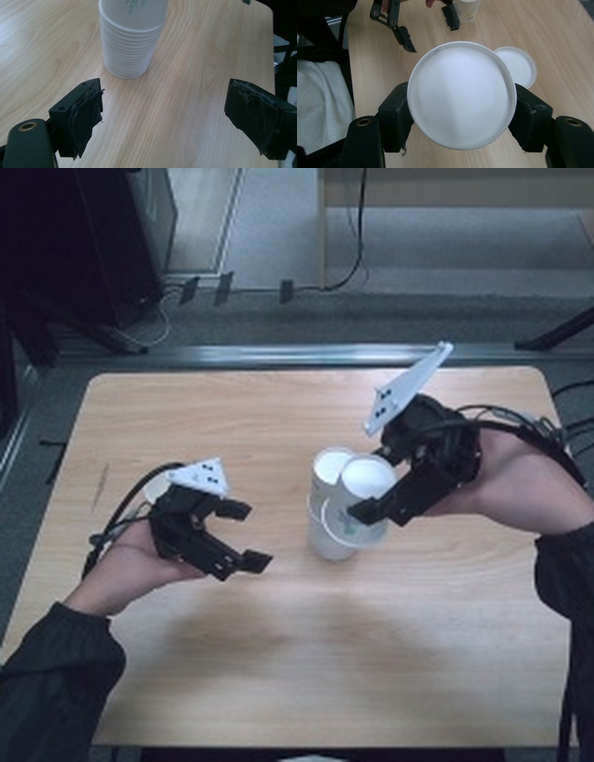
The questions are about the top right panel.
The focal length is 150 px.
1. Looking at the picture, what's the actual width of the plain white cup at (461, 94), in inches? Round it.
2 inches
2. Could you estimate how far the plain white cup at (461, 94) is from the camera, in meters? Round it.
0.08 meters
